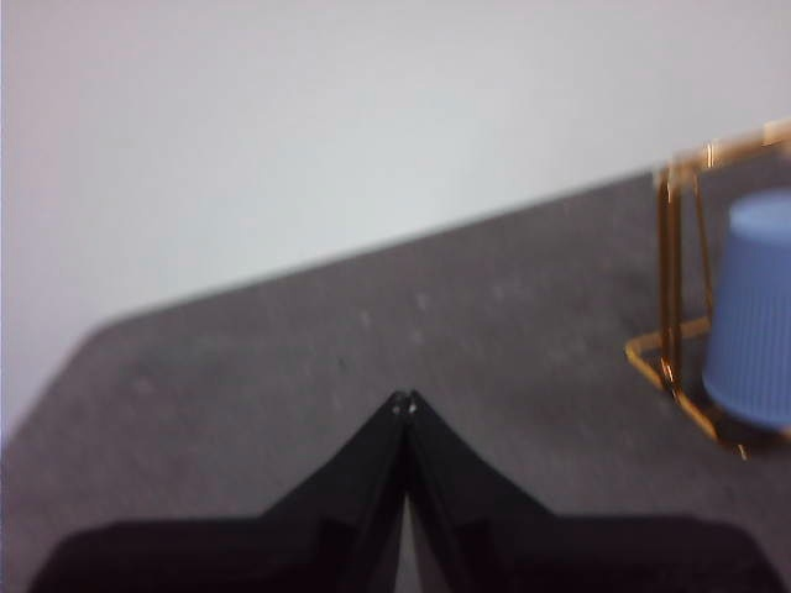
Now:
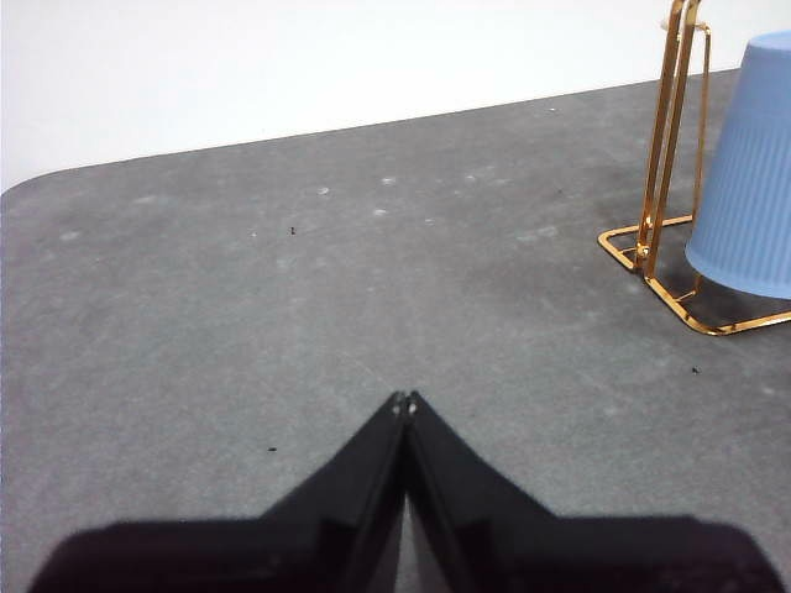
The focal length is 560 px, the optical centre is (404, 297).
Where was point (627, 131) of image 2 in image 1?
[641, 229]
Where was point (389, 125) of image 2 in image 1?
[418, 241]
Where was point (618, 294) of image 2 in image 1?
[649, 412]
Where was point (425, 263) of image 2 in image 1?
[465, 390]
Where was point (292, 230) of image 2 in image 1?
[340, 363]
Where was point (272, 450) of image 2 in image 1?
out of view
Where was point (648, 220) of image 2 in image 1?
[668, 337]
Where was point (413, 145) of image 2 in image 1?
[441, 261]
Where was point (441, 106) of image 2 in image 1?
[464, 218]
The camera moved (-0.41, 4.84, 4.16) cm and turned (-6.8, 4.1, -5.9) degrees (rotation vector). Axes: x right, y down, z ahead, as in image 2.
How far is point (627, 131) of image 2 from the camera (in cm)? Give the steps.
Same point in image 1: (641, 229)
Lens distortion: small
Without the rotation = (641, 229) rotated by (6.8, -4.1, 5.9) degrees = (608, 186)
Shift in y = 186 - 131 = 55 px
Pixels from centre = 186 - 297 = -111 px
Depth = (focal length · move down - pixels from centre · move ahead) / shift = (560 · 4.84 - (-111) · 4.16) / 55 = (2710.4 - (-461.76)) / 55 = 3172.16 / 55 = 57.7 cm
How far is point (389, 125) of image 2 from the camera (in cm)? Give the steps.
Same point in image 1: (418, 241)
Lens distortion: small
Without the rotation = (418, 241) rotated by (6.8, -4.1, 5.9) degrees = (387, 172)
Shift in y = 172 - 125 = 47 px
Pixels from centre = 172 - 297 = -125 px
Depth = (focal length · move down - pixels from centre · move ahead) / shift = (560 · 4.84 - (-125) · 4.16) / 47 = (2710.4 - (-520)) / 47 = 3230.4 / 47 = 68.7 cm
